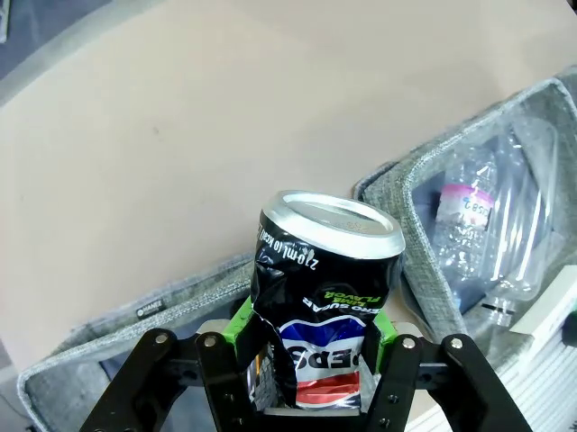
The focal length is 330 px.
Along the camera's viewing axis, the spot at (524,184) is 34.4 cm out.
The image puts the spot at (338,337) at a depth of 11.3 cm.
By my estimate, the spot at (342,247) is 10.2 cm from the camera.
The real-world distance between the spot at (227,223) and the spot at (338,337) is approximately 21.5 cm.
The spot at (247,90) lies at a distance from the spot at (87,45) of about 20.3 cm.
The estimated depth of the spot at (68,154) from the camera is 28.8 cm.
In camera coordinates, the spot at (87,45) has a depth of 28.3 cm.
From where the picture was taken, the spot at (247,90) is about 30.7 cm away.
